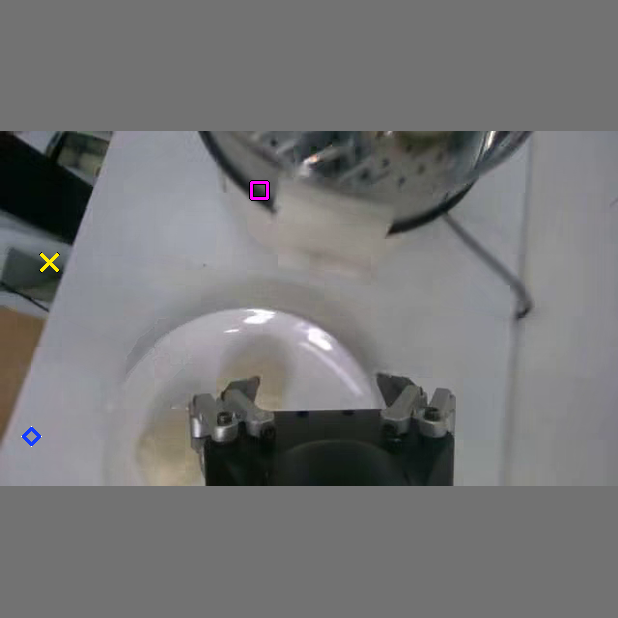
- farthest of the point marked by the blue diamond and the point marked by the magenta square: The point marked by the blue diamond.
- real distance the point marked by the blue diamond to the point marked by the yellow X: 75.9 cm.
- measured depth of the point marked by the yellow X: 90.1 cm.
